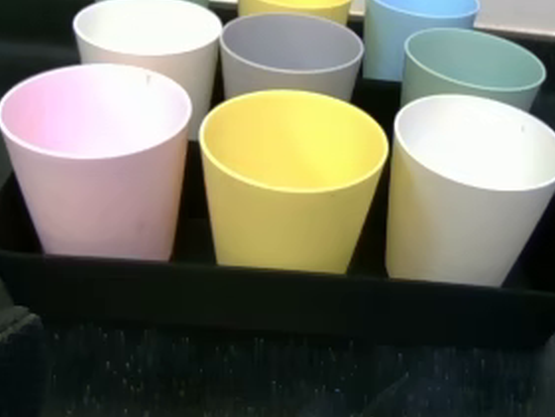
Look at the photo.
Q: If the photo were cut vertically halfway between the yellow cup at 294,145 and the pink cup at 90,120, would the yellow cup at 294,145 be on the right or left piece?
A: right
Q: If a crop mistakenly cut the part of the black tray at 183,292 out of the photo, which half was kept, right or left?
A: right
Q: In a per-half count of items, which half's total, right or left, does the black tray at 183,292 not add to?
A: right
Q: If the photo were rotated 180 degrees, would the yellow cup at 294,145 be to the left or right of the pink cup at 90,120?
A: left
